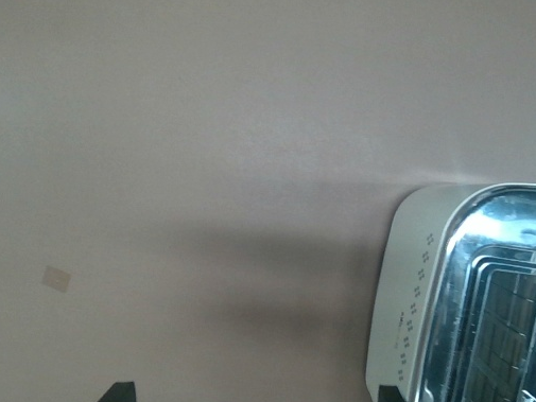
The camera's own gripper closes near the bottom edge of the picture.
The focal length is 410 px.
the toaster at (x=499, y=326) side-to-side offset from the fingertips ... Right: 0.17 meters
the toaster at (x=499, y=326) camera distance ... 0.30 meters
